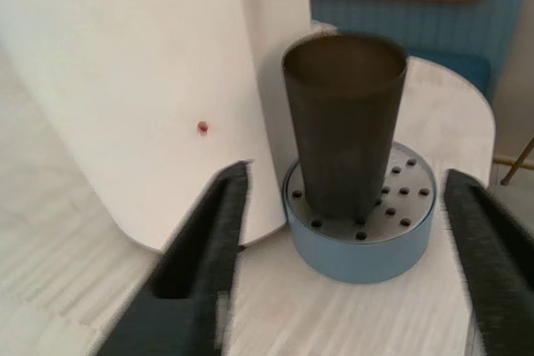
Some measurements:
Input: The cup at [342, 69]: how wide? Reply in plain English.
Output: 68 mm or so.
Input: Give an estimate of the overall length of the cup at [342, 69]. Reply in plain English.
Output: My estimate is 135 mm.
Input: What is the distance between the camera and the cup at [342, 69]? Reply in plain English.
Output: 296 mm or so.
